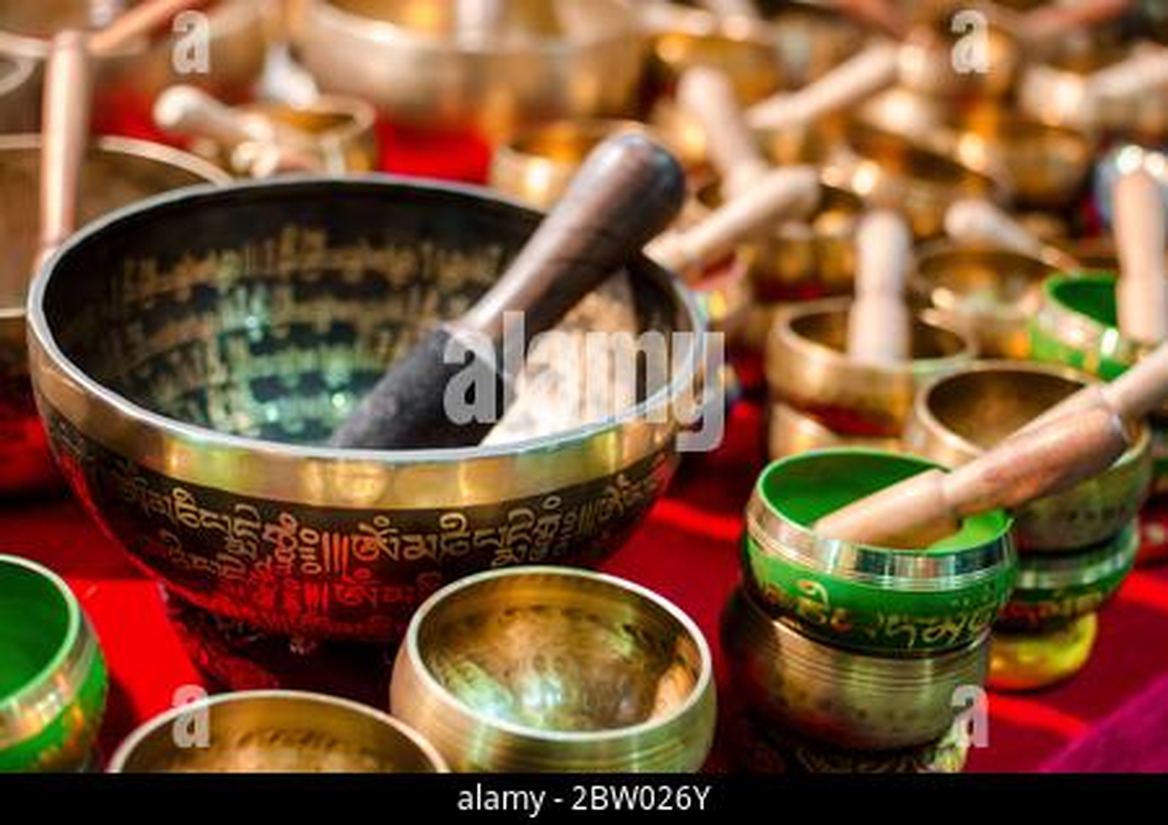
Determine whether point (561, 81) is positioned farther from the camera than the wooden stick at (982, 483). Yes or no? Yes
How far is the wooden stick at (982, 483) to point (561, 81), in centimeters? Around 43.7 cm
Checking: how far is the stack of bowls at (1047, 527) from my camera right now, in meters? Around 0.840 m
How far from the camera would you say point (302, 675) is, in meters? Around 0.790 m
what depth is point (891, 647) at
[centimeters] Around 75.7 cm
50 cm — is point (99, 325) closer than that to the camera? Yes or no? No
